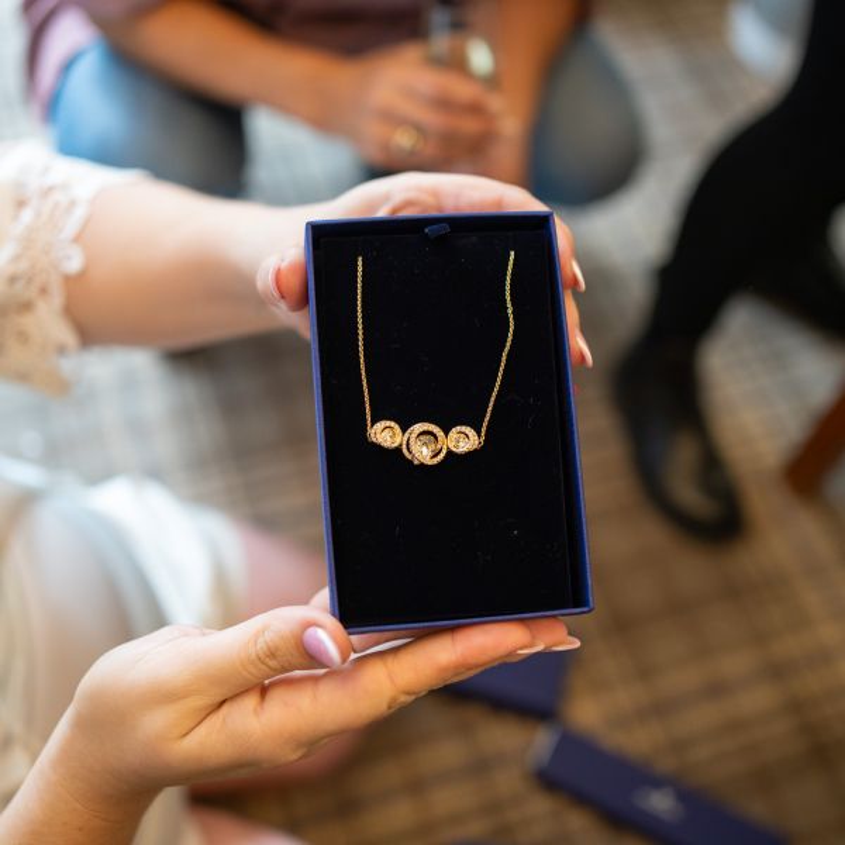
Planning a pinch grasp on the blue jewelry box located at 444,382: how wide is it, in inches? That'd be about 3.5 in.
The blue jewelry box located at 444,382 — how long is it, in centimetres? Looks like 14.2 cm.
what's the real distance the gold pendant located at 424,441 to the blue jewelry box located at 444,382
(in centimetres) Roughly 2.4 cm.
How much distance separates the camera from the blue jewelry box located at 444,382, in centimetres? Close to 46.3 cm.
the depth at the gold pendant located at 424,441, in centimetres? Maybe 45.4 cm.
